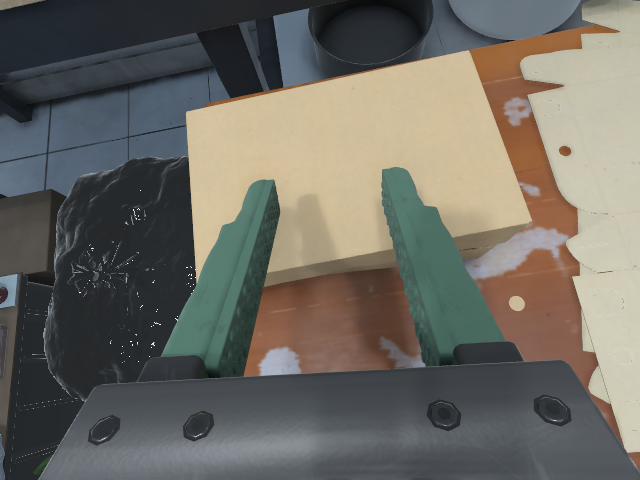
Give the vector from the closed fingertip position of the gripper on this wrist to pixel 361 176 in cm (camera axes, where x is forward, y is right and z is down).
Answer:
(5.6, 2.0, -1.6)

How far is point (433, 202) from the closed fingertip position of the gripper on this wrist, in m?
0.076

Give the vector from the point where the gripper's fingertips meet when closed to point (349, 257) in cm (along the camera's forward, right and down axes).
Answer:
(4.3, 1.2, 3.2)

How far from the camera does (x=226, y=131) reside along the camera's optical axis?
0.243m

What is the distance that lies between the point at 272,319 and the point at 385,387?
0.245 metres

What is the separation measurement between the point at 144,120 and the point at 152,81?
5.34 inches

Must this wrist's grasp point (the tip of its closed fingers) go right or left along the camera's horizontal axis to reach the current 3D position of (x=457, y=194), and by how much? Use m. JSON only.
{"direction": "right", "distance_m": 0.074}

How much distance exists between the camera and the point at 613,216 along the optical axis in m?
0.289

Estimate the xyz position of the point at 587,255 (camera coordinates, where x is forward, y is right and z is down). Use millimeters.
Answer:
(282, 202, 12)

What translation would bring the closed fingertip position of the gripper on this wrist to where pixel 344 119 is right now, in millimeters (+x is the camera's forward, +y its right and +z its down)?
(69, 11, -54)

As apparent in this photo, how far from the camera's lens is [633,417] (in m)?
0.250

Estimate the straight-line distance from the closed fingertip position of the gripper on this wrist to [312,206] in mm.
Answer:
54

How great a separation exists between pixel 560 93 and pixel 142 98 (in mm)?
1130

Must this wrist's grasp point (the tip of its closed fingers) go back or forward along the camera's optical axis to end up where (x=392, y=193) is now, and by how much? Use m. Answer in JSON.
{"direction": "back", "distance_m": 0.027}

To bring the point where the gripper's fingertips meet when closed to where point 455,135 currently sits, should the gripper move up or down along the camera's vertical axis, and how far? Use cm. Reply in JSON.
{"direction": "up", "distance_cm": 4.1}

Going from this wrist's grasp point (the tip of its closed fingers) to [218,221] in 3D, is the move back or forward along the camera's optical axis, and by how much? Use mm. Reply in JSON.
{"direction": "forward", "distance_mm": 58}

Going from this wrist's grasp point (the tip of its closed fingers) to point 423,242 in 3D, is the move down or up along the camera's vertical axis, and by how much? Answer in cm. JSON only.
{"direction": "down", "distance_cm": 2.2}

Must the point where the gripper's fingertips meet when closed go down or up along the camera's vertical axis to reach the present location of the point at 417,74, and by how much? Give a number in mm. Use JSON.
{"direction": "up", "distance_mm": 84}

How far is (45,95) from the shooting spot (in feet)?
3.739

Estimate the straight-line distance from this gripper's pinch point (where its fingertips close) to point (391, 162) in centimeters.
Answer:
7.2
